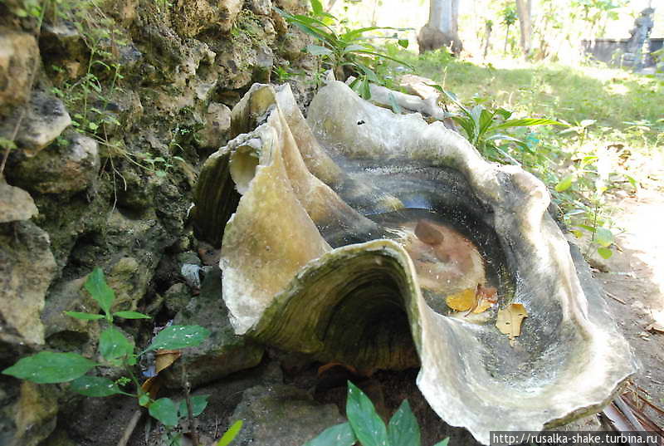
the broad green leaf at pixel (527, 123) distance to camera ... 66.7 inches
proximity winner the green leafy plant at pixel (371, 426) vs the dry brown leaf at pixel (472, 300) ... the green leafy plant
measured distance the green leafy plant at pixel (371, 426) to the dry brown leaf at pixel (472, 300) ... 13.3 inches
